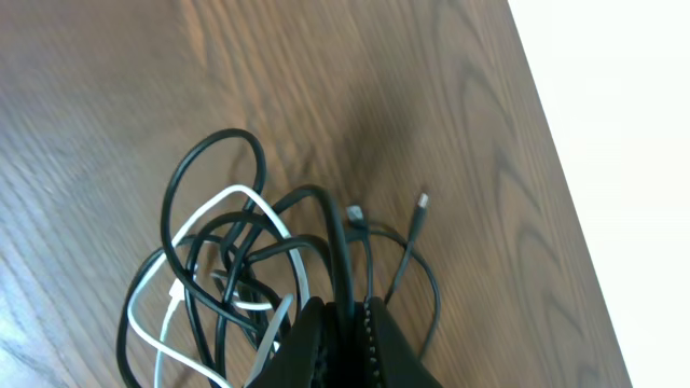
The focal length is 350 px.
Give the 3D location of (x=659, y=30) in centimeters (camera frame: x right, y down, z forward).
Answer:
(28.2, -14.8, 31.4)

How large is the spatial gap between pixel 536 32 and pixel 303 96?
0.292 m

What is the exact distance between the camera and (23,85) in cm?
21.7

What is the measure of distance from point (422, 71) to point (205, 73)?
20.5cm

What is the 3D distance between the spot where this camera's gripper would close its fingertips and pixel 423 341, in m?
0.299

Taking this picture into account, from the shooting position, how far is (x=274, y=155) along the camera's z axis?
287 millimetres

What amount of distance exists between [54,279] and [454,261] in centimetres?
34.0

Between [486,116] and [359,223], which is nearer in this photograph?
[359,223]

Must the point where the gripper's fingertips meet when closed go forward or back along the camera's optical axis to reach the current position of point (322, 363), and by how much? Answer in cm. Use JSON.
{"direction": "back", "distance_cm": 2.1}

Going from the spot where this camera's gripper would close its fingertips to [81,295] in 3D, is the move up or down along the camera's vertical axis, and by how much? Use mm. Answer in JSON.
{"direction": "down", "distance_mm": 34}

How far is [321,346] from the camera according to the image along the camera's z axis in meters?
0.077

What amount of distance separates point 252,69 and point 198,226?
0.427ft

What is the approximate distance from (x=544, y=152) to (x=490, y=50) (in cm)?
14.7

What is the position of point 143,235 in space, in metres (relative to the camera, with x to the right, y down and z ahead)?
(-0.145, 0.029, 0.247)

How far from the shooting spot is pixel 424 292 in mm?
358

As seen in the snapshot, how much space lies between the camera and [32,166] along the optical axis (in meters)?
0.219

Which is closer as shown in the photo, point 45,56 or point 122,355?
point 45,56

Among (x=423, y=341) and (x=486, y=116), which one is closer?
(x=423, y=341)

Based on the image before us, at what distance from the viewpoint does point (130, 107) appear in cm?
24.2

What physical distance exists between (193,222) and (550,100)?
42.0 cm

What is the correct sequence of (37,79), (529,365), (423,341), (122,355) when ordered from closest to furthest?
(37,79) < (122,355) < (423,341) < (529,365)

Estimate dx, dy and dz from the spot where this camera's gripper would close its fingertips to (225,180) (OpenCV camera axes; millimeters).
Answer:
(-93, -44, 176)

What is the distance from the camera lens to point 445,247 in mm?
369

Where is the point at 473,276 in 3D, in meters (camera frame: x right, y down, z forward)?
(0.140, 0.091, 0.388)

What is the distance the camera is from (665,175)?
1.197ft

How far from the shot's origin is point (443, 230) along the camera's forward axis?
0.367m

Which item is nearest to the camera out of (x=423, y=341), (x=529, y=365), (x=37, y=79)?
(x=37, y=79)
